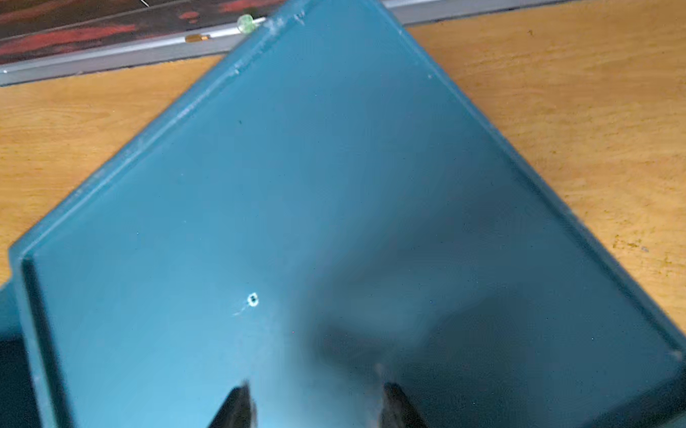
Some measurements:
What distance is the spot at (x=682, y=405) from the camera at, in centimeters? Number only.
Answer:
9
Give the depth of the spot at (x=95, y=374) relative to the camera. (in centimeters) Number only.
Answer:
13
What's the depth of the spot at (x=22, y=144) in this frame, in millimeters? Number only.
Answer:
489
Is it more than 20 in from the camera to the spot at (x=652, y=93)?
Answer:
No.
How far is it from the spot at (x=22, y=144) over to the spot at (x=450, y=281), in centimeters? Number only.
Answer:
68
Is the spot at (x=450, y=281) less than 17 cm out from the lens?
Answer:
Yes.
